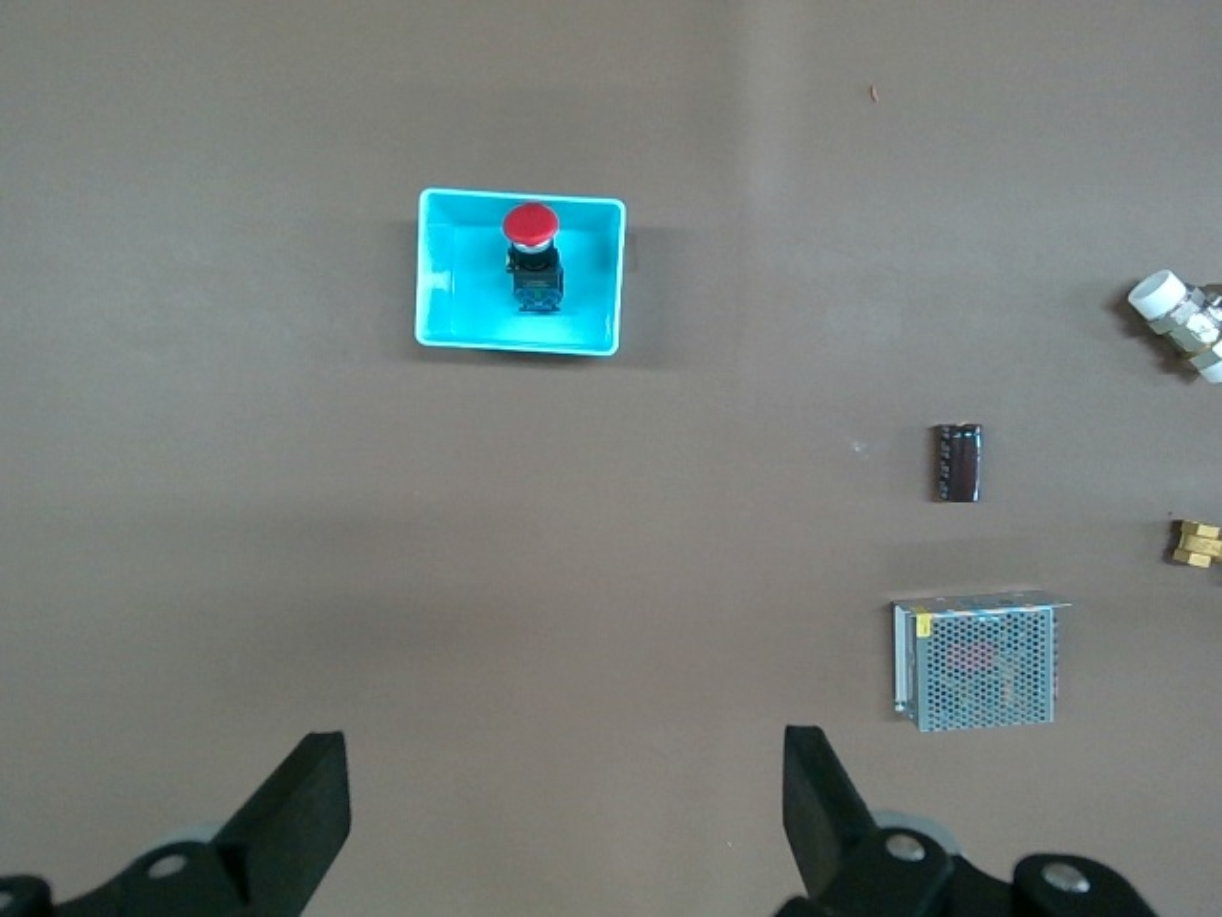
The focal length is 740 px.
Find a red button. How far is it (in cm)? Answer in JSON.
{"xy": [531, 224], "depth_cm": 48.7}
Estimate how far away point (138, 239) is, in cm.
58.0
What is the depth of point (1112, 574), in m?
0.614
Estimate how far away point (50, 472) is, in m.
0.600
